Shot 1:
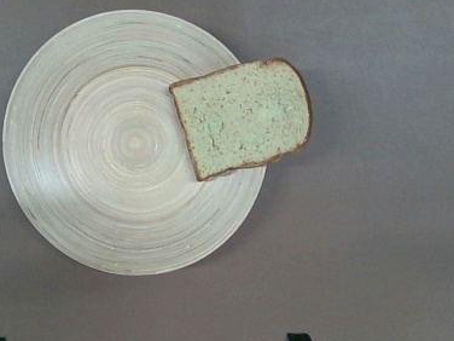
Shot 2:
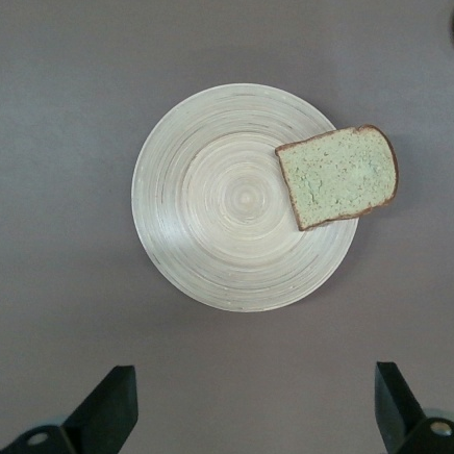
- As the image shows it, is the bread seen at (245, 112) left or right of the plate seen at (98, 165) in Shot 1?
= right
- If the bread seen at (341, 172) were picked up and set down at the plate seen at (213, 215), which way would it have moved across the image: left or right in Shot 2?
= left
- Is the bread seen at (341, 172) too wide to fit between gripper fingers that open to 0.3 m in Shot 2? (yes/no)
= no
